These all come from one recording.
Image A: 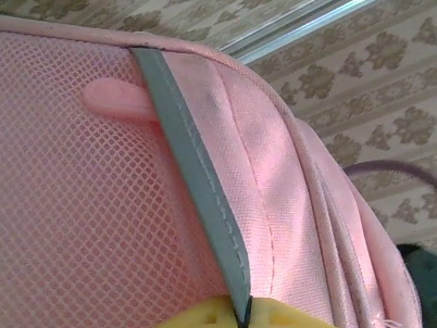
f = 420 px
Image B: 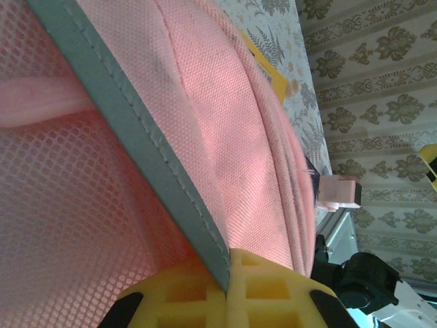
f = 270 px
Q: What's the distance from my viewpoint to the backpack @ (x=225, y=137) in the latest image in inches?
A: Around 4.9 in.
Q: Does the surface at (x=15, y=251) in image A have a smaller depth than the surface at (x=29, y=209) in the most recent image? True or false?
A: False.
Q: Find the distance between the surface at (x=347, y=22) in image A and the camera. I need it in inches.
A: Around 29.8 in.
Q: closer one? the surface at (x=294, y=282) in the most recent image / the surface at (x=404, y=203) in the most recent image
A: The surface at (x=294, y=282) in the most recent image.
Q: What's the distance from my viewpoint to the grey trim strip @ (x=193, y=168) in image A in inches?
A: Around 4.0 in.
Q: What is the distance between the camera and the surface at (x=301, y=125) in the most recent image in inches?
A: Around 22.0 in.
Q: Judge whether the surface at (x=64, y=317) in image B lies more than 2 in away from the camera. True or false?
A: True.
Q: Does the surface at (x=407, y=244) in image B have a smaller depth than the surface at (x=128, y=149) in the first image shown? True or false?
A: False.
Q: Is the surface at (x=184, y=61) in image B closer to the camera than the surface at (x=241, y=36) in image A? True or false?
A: True.
